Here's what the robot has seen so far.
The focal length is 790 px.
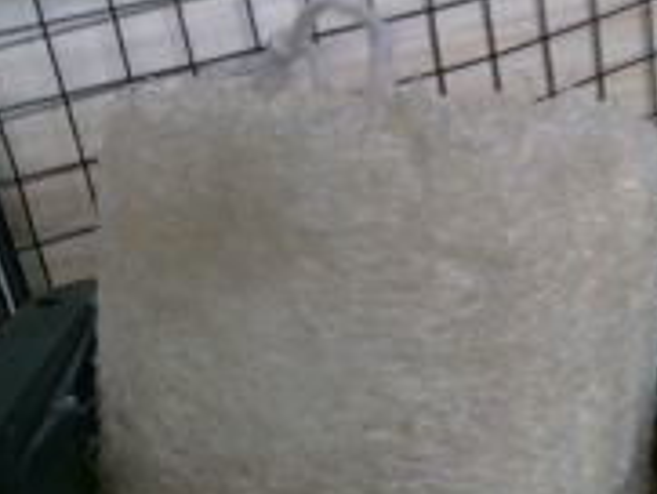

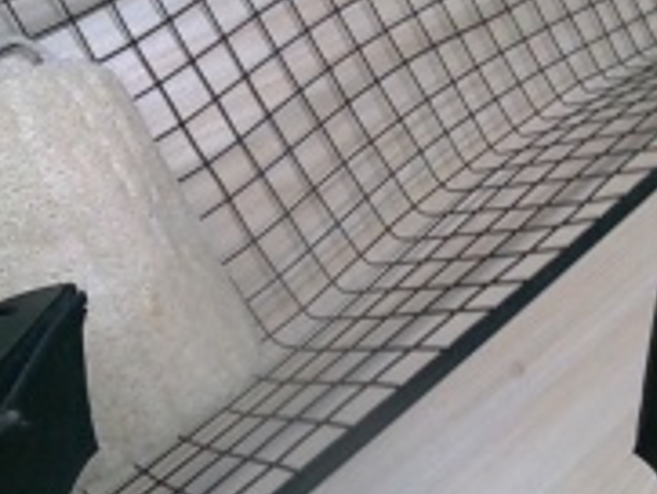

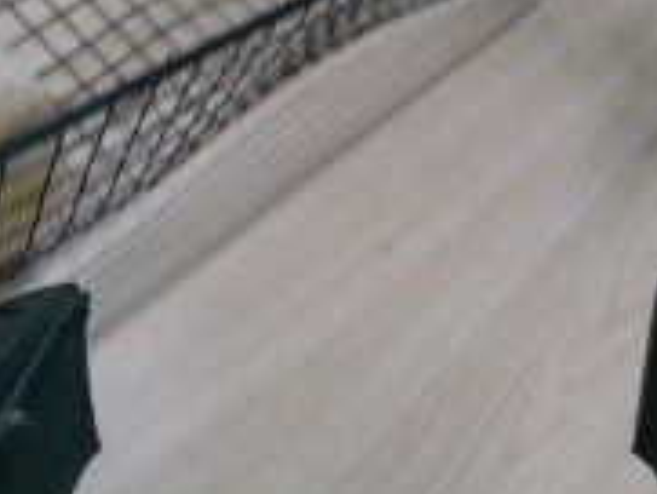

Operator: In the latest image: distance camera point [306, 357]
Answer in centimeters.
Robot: 24.1 centimeters
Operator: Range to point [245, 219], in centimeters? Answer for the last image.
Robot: 25.4 centimeters
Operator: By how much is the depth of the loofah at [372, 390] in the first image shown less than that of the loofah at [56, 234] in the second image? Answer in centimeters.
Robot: 7.4 centimeters
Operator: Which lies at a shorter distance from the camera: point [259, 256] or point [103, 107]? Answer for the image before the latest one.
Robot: Point [103, 107]
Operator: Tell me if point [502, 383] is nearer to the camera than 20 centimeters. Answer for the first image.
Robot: Yes
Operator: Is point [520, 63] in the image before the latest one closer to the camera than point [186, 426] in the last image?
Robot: No
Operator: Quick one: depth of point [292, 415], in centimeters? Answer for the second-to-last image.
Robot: 22.9 centimeters
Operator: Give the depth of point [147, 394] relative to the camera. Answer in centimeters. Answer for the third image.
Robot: 21.1 centimeters
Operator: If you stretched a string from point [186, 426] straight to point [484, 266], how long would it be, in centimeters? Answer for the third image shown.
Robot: 13.3 centimeters
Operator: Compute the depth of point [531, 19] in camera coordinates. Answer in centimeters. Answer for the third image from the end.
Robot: 17.5 centimeters
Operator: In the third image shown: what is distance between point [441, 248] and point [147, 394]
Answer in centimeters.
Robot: 12.6 centimeters
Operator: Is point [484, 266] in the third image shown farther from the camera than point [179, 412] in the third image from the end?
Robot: Yes
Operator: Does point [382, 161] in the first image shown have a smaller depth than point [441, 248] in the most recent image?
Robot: Yes
